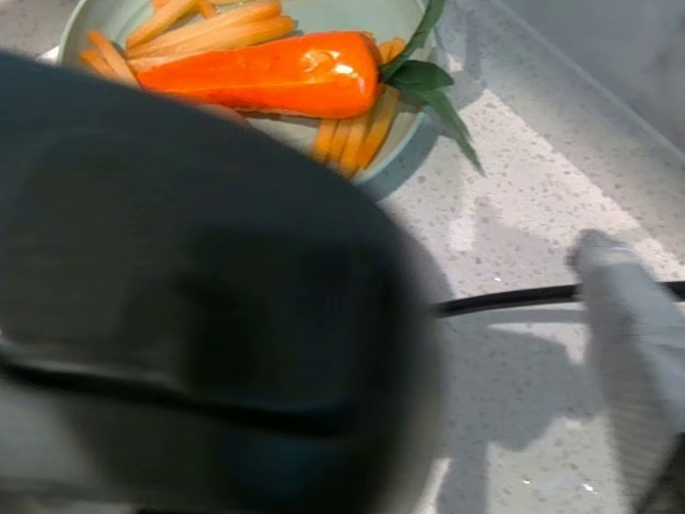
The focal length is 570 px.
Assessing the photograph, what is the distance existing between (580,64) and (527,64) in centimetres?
3.3

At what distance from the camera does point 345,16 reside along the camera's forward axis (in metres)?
0.37

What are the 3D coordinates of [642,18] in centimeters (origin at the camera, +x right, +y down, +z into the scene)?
(13.2, -10.5, 23.7)

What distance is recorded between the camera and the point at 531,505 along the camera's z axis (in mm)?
248

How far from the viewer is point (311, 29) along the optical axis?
1.219ft

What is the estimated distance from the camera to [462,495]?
0.829 feet

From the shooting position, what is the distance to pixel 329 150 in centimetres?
33.3

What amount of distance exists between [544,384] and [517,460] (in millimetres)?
40

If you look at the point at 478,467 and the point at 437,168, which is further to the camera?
the point at 437,168

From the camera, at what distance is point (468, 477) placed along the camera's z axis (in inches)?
10.05

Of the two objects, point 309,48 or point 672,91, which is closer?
point 672,91

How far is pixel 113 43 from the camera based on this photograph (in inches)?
14.81

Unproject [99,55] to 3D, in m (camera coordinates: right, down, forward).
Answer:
(-0.144, -0.121, 0.362)

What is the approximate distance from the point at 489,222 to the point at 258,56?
0.16m

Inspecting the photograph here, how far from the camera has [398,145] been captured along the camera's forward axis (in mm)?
326

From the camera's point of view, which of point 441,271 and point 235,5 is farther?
point 235,5

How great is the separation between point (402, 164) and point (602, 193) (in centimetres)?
11.4

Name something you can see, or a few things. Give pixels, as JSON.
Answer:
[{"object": "handle", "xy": [154, 329]}, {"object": "plate", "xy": [408, 13]}]
